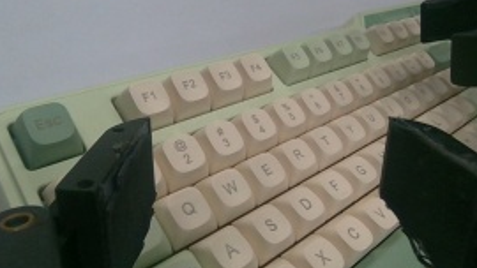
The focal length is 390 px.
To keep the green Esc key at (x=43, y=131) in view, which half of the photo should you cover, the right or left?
Right

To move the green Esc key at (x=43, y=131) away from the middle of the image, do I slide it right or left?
Left

